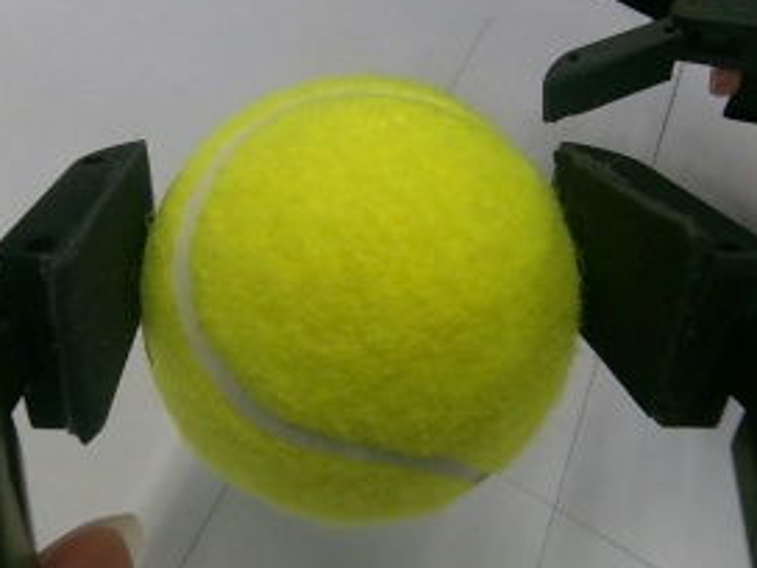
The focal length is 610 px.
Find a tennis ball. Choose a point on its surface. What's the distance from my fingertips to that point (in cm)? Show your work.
Where the fingertips would meet: at (338, 210), depth: about 10.8 cm
Tennis ball: at (363, 271), depth: about 6.0 cm
Forward = object depth - fingertip depth = 6.0 - 10.8 = -4.8 cm
Right of the fingertips: about 0.0 cm
Down from the fingertips: about 0.8 cm
Distance = sqrt(forward^2 + right^2 + down^2) = sqrt((-4.8)^2 + 0.0^2 + 0.8^2) = 4.9 cm
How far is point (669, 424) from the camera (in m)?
0.083
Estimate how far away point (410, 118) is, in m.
0.069
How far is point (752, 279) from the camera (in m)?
0.074
